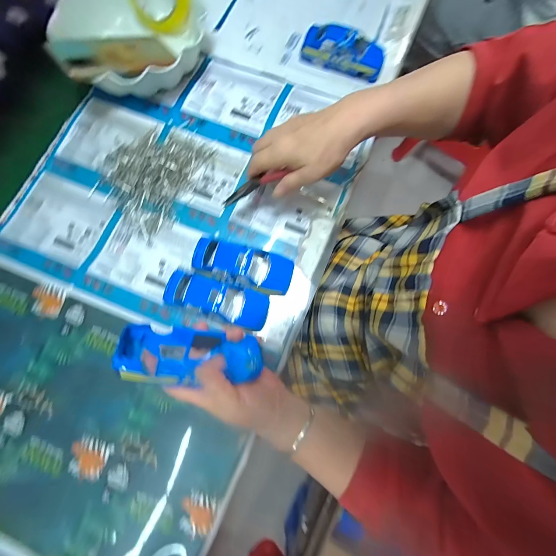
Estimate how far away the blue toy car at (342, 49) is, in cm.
41.0
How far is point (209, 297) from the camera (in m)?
0.306
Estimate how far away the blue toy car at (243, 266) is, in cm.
33.7
